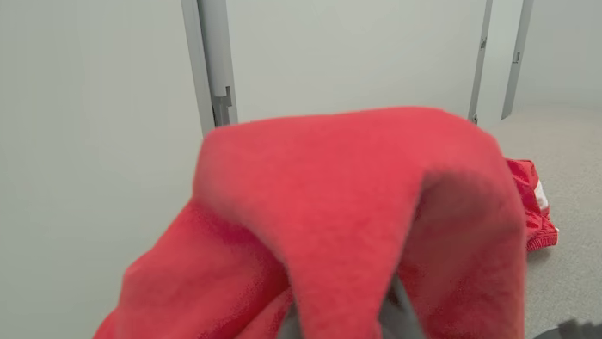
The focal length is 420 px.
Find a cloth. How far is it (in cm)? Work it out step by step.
Location: (542, 238)
Endpoints: (523, 160), (544, 247)
Span in the image = √((544 - 523)² + (247 - 160)²) = 89 px
Actual span ≈ 10.5 cm
Distance from the camera = focal length · actual span / span in the image = 420 · 10.5 / 89 = 49.6 cm
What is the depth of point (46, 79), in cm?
49.7
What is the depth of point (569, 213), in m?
0.60
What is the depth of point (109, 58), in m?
0.55
